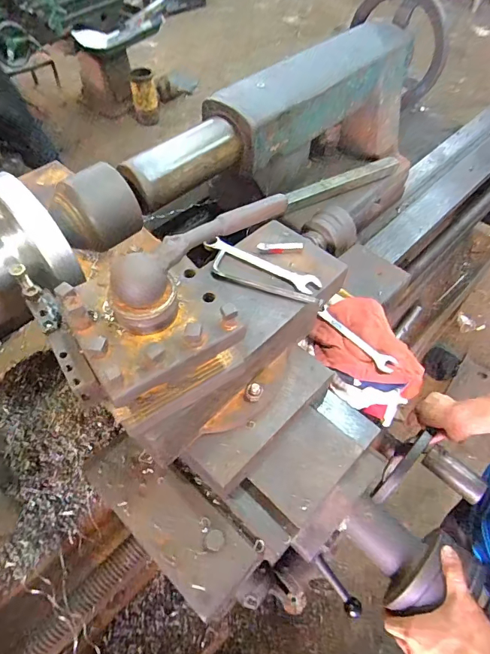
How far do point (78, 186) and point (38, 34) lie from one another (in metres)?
1.899

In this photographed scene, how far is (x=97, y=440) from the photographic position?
0.654 meters

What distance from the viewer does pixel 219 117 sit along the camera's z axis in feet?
2.036

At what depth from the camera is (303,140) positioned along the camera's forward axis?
2.330 ft

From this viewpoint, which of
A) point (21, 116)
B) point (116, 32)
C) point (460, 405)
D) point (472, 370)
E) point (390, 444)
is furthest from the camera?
point (116, 32)

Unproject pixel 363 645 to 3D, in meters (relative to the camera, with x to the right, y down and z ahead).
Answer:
(0.314, 0.843, 1.145)

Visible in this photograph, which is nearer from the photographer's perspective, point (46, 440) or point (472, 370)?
point (46, 440)

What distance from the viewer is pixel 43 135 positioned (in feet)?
6.752

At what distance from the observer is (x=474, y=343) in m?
1.736

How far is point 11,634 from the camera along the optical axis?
626 mm

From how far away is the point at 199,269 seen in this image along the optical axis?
550 millimetres

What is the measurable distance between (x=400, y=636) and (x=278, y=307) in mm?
376

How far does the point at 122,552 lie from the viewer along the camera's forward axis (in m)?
0.641

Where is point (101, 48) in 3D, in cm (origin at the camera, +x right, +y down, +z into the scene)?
(-76.0, -147.1, 226.4)

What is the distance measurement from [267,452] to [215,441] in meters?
0.069

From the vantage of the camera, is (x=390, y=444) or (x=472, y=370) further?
(x=472, y=370)

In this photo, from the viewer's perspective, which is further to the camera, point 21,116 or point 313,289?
point 21,116

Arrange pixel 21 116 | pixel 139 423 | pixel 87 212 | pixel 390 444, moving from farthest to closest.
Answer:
pixel 21 116 > pixel 390 444 > pixel 87 212 > pixel 139 423

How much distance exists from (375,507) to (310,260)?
321 millimetres

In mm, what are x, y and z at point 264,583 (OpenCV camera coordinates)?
(27, 359, 604)

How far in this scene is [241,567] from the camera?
0.495 meters

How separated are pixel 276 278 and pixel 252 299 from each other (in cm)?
4.4

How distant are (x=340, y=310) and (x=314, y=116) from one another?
12.14 inches
